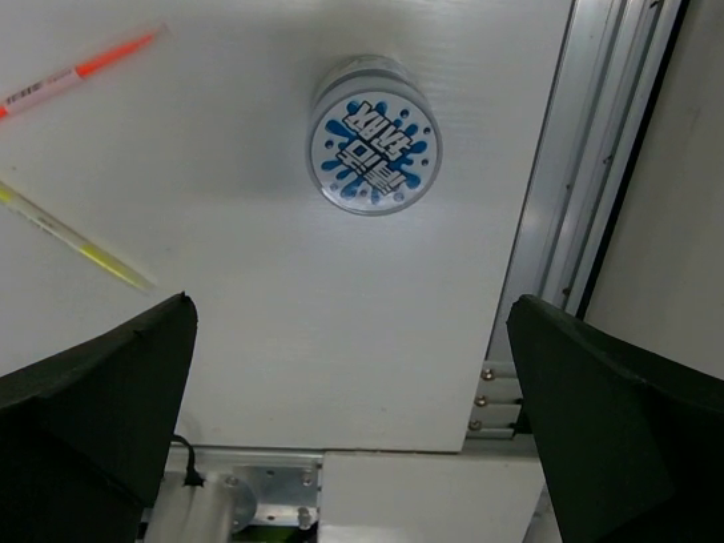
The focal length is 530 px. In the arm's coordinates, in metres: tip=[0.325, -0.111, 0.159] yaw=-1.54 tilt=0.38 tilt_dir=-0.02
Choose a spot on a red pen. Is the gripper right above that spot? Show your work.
Red pen: pixel (65, 77)
Where the gripper would land: (347, 172)
Gap right in the picture ≈ -0.155 m
Gap up in the picture ≈ 0.032 m
Picture right, in the arm's axes = (cos(yaw), sin(yaw)) = (cos(-1.54), sin(-1.54)) = (0.031, -1.000)
Picture up, in the arm's axes = (-sin(yaw), cos(yaw)) = (1.000, 0.031)
Move = gap right × picture right + gap up × picture up = -0.155 × (0.031, -1.000) + 0.032 × (1.000, 0.031) = (0.027, 0.156) m
New position = tip + move = (0.325, -0.111) + (0.027, 0.156) = (0.352, 0.045) m
Length of the move = √(0.027² + 0.156²) = 0.158 m
Lined up (within 0.02 m)? 0.158 ≥ 0.02, so no
